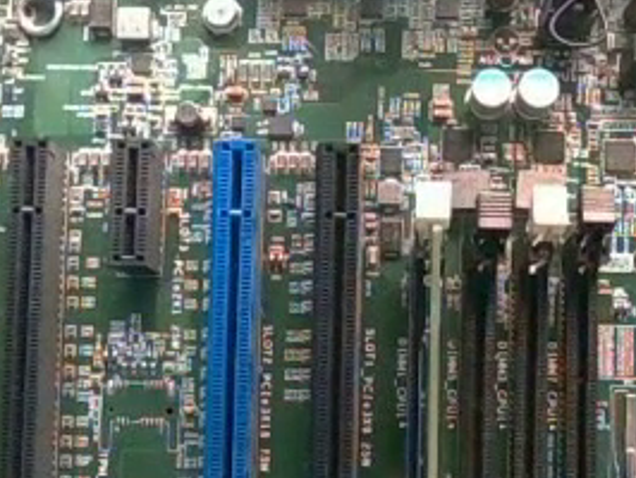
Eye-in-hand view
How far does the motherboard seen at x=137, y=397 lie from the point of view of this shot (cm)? 19.3 centimetres
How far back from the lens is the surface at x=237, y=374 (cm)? 18.4 centimetres
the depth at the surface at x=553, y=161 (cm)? 19.6 centimetres
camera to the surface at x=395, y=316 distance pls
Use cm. 19.3 centimetres
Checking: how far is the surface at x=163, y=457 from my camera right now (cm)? 19.0 centimetres
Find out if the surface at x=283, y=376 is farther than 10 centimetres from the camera Yep
